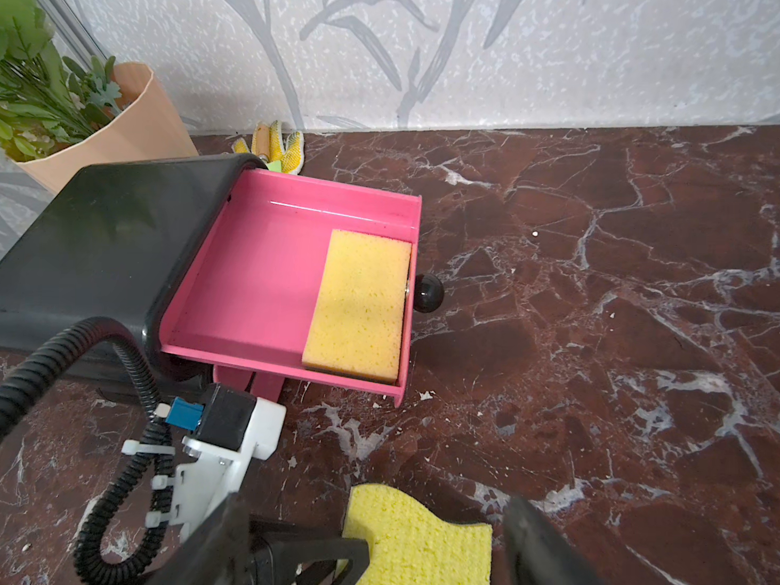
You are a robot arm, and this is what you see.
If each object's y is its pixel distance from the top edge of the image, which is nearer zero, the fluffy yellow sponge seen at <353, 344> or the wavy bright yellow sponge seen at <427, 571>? the fluffy yellow sponge
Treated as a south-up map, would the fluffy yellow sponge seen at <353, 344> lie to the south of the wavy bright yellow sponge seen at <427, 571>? yes
